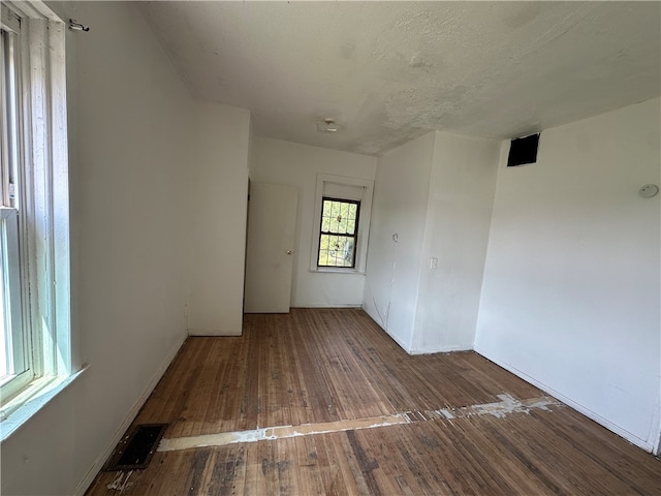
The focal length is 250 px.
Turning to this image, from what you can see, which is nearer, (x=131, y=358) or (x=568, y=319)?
(x=131, y=358)

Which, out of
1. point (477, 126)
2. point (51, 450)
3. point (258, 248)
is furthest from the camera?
point (258, 248)

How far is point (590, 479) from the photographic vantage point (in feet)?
5.08

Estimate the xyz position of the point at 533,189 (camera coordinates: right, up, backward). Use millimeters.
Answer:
(2083, 599, -2586)

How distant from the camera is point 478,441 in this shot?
1769 millimetres

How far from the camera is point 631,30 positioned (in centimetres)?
127

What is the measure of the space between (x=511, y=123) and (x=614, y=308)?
181 centimetres

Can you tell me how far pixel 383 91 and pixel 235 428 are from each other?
8.98 ft

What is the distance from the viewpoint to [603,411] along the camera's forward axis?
79.3 inches

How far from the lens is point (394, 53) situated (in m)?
1.59

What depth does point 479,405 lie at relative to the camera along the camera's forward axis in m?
2.15

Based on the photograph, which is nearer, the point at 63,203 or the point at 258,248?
the point at 63,203

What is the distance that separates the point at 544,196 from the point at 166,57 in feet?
11.4

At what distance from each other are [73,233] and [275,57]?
5.18 ft

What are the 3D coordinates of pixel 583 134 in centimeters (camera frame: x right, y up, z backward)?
(223, 100, -223)

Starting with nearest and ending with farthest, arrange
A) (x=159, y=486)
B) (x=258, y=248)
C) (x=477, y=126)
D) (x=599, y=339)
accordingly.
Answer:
(x=159, y=486), (x=599, y=339), (x=477, y=126), (x=258, y=248)

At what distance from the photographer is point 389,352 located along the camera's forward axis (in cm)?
293

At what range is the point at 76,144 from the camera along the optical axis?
107 cm

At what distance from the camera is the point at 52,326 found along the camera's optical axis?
1059mm

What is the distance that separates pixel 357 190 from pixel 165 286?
3.06m

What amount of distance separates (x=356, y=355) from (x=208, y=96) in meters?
3.07

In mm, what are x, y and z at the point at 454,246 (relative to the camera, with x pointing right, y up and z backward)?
(1452, 18, -2939)

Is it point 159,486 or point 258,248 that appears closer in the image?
point 159,486
